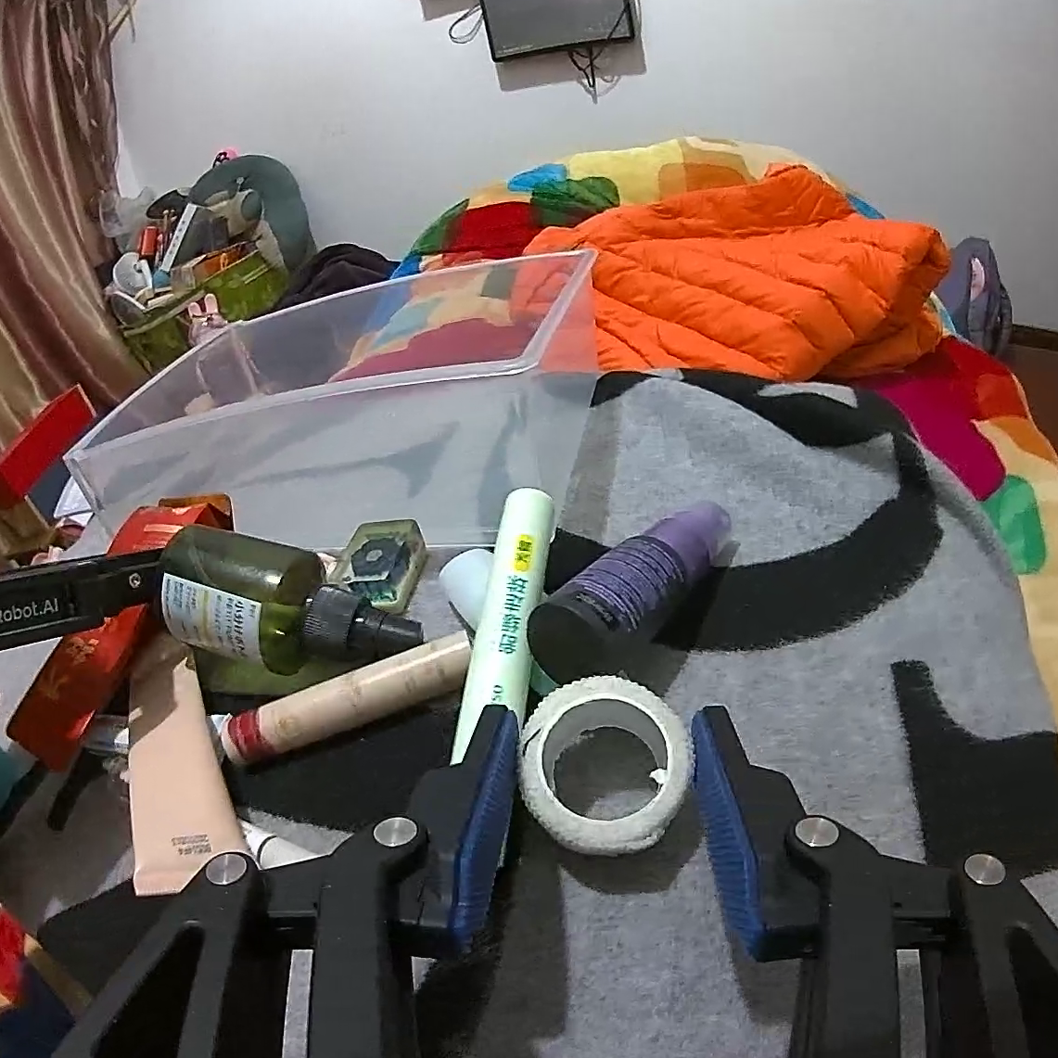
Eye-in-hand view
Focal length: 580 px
Suppose someone exchanges the positions of the green bottle near <268, 604> and the white tape roll; where would the green bottle near <268, 604> sit relative to the white tape roll in the photo, left or right?
=> right
If the green bottle near <268, 604> were pushed straight away from the white tape roll, which way would it move from the camera's view, left or right?
=> left
To bring the beige tube near <351, 696> horizontally closer to the purple bottle near <630, 590>, is moving it rightward in the image the wrong way?
=> no
Compared with the green bottle near <268, 604>, does the white tape roll have more room between it and the photo's top edge?
=> yes
After the wrist spins the camera half a turn around its viewing axis, where would the beige tube near <351, 696> be relative to the purple bottle near <630, 590>: left or right?
=> right
